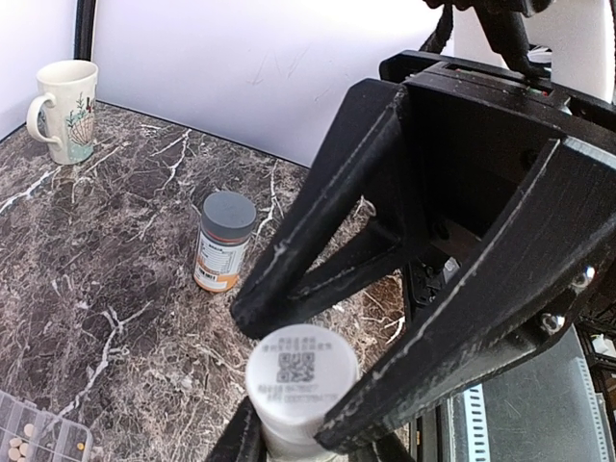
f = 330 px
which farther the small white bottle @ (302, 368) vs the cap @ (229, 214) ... the cap
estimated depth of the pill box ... 19.0 centimeters
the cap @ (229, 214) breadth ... 4.9 centimeters
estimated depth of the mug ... 33.2 centimeters
